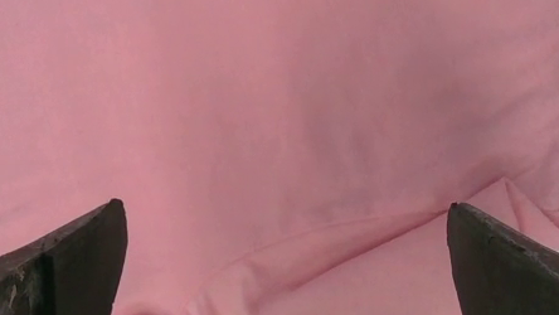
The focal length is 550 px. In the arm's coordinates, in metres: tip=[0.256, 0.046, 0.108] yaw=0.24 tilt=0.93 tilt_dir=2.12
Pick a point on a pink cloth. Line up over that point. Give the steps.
Pink cloth: at (238, 28)
Going straight down, the gripper lands at: (371, 186)
Error right in the picture ≈ -0.063 m
Error up in the picture ≈ 0.073 m
Picture right, in the arm's axes = (cos(yaw), sin(yaw)) = (cos(0.24), sin(0.24)) = (0.971, 0.238)
Picture up, in the arm's axes = (-sin(yaw), cos(yaw)) = (-0.238, 0.971)
Move = error right · picture right + error up · picture up = -0.063 · (0.971, 0.238) + 0.073 · (-0.238, 0.971) = (-0.079, 0.056) m
New position = tip + move = (0.256, 0.046) + (-0.079, 0.056) = (0.177, 0.102) m
Length of the move = √((-0.079)² + 0.056²) = 0.097 m
Lined up before the move (within 0.02 m)? 0.097 ≥ 0.02, so no
